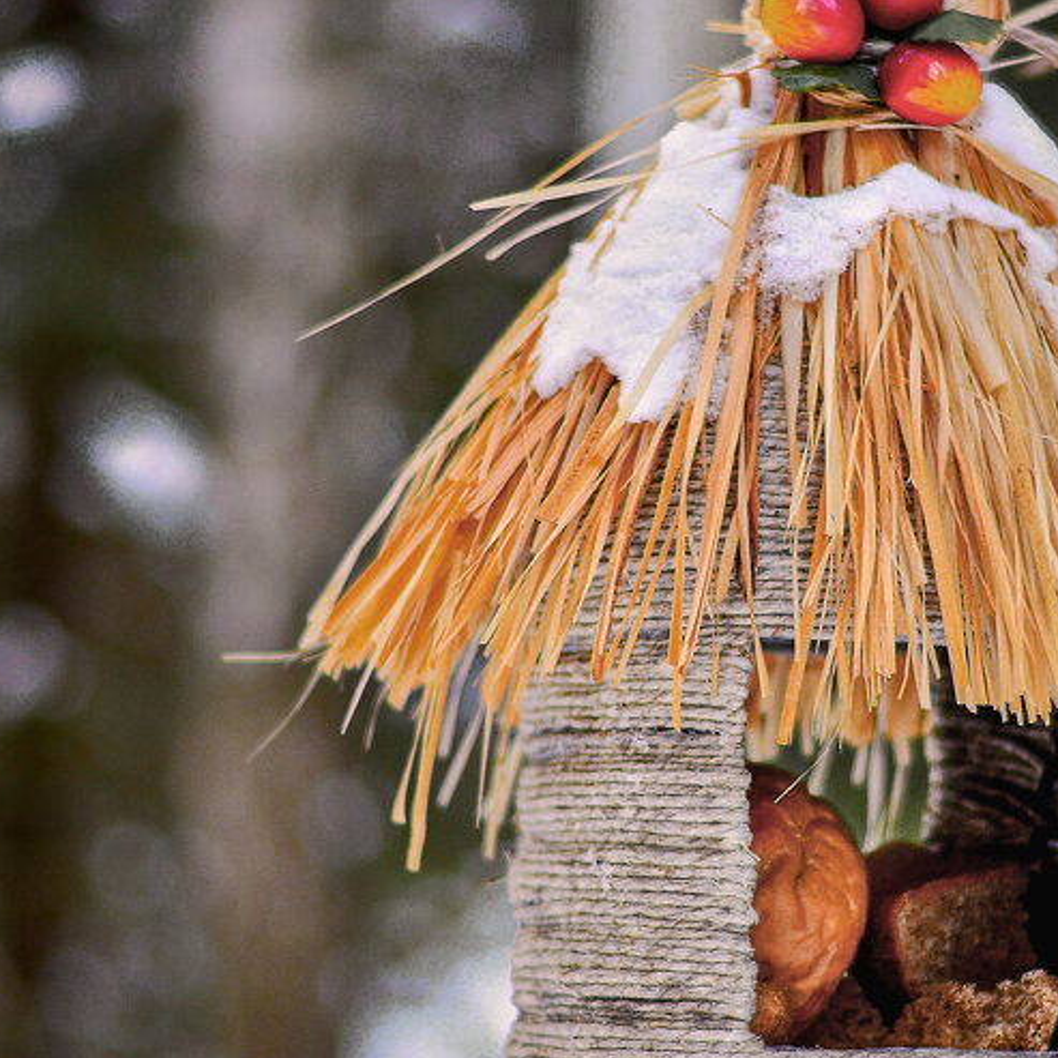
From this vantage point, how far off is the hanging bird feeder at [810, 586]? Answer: 52.4 cm
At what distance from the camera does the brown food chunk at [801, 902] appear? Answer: 58.3 cm
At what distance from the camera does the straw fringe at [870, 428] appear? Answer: 53.8 cm
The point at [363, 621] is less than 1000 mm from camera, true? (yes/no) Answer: Yes
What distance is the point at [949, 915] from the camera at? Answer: 60.8 cm
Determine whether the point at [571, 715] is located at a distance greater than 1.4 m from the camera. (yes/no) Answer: No
